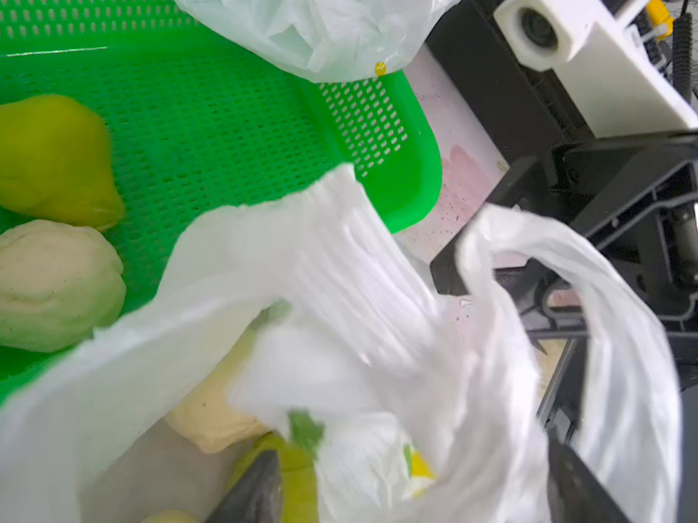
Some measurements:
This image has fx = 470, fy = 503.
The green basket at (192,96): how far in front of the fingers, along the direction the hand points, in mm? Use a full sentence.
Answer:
Along the tool axis, the green basket at (192,96) sits beyond the tool tip by 335 mm.
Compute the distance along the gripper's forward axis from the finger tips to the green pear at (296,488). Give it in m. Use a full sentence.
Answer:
Measured along the approach axis, the fingertips are short of the green pear at (296,488) by 0.112 m.
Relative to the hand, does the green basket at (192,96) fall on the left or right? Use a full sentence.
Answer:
For alignment with the green basket at (192,96), the direction of travel is left.
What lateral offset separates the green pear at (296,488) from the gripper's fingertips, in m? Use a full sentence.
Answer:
The lateral move that lines the hand up with the green pear at (296,488) is 0.070 m left.
